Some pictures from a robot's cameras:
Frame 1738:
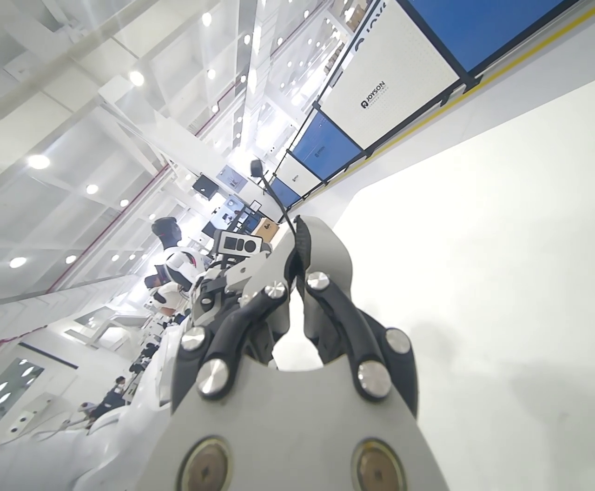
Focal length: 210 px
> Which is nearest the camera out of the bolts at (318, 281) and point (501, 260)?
Looks like the bolts at (318, 281).
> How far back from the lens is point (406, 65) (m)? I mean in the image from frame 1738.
2.12 meters.
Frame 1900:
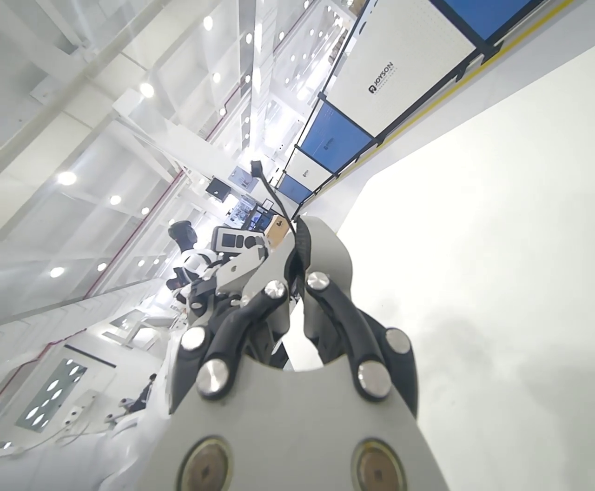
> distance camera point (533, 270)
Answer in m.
Point (533, 270) sits about 0.18 meters away.
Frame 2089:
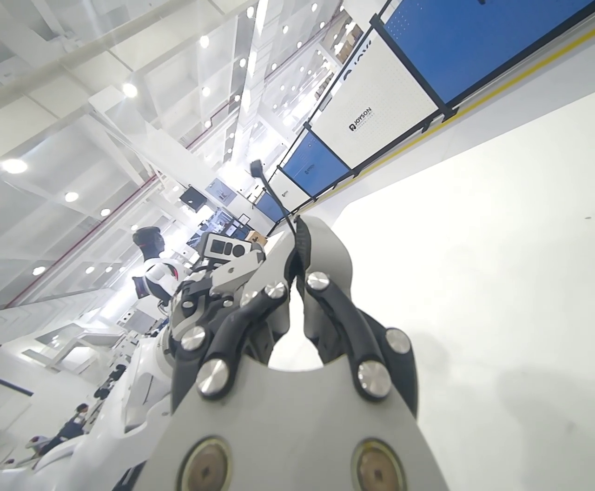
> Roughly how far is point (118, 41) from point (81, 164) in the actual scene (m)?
Just about 2.22 meters.
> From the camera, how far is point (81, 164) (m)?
Close to 3.76 meters.
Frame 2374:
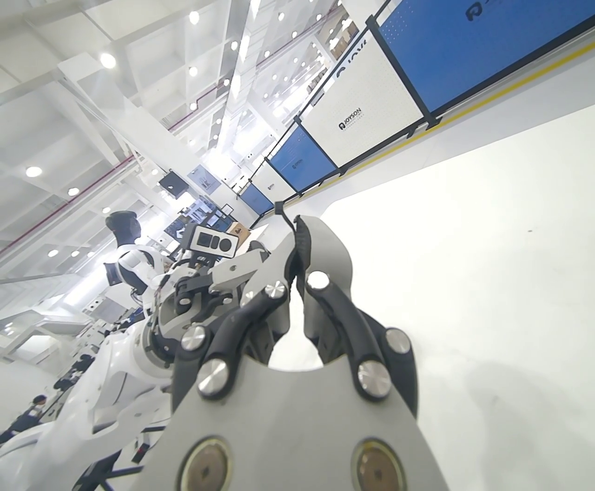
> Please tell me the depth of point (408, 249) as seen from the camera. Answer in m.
Somewhere near 0.34 meters.
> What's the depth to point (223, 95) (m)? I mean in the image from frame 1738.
Point (223, 95) sits about 5.08 meters away.
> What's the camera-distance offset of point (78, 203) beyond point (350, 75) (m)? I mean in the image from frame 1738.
It's 1.60 meters deeper.
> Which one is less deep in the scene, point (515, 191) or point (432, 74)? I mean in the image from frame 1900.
Pretty sure it's point (515, 191).
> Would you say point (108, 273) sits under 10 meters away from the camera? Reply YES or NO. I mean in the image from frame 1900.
YES
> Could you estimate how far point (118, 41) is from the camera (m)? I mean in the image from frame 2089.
Around 2.96 meters.
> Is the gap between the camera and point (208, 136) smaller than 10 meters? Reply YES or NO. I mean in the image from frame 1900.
YES
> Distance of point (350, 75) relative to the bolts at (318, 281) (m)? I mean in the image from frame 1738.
About 3.09 meters apart.
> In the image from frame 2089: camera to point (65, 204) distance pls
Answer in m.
Somewhere near 3.92 meters.
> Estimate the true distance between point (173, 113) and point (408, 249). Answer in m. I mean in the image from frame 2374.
roughly 6.01 meters
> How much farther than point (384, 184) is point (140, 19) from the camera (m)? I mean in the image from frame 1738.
Approximately 2.48 meters.
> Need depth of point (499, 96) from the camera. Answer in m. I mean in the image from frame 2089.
About 1.73 meters from the camera.
